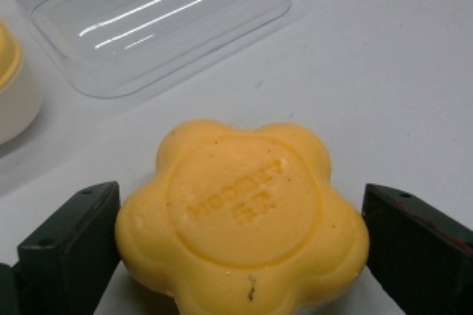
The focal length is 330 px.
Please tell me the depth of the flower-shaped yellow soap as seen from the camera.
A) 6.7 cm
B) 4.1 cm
A
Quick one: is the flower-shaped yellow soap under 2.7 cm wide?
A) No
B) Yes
A
